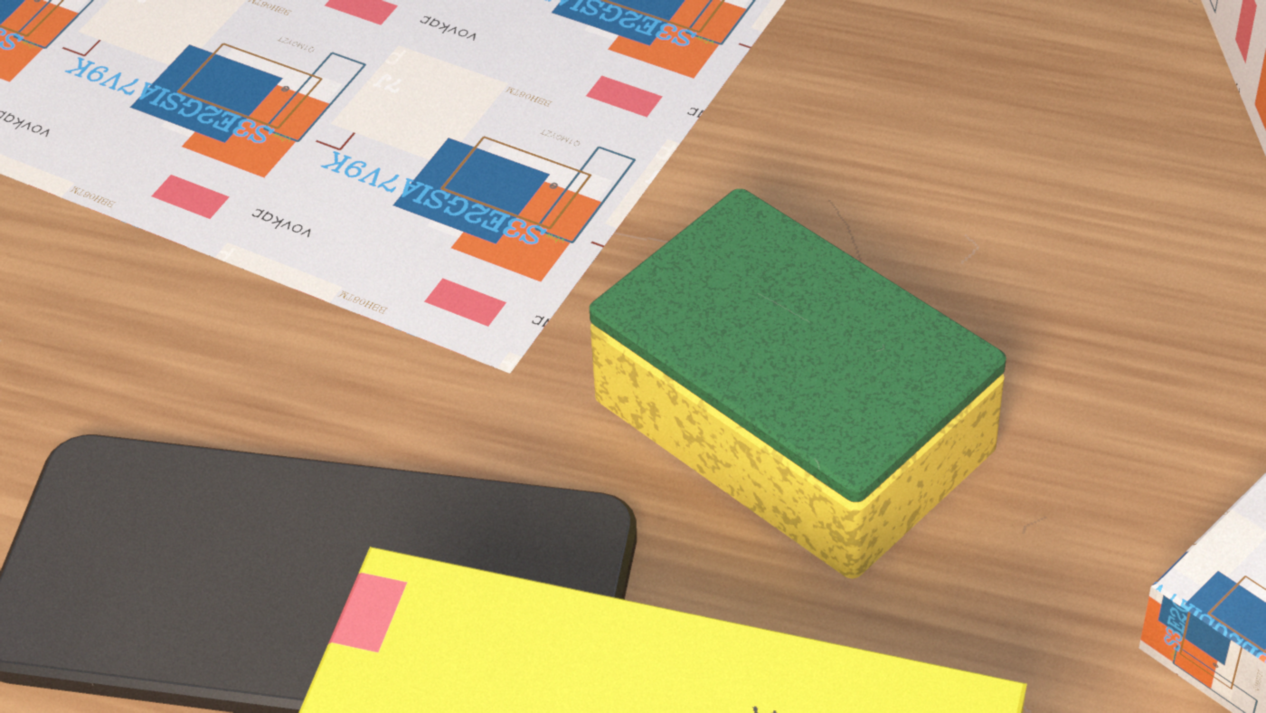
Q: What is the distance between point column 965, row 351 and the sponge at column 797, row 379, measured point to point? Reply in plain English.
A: The Euclidean distance from point column 965, row 351 to the sponge at column 797, row 379 measures 1.6 inches.
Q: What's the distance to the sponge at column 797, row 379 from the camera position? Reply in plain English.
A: In this image, the depth of the sponge at column 797, row 379 is roughly 24.0 inches.
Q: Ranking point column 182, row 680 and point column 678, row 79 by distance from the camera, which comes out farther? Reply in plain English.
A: Of the pair point column 182, row 680 and point column 678, row 79, the one farther out is point column 678, row 79.
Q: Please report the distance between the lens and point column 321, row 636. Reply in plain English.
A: Along the camera's viewing axis, point column 321, row 636 is 23.6 inches out.
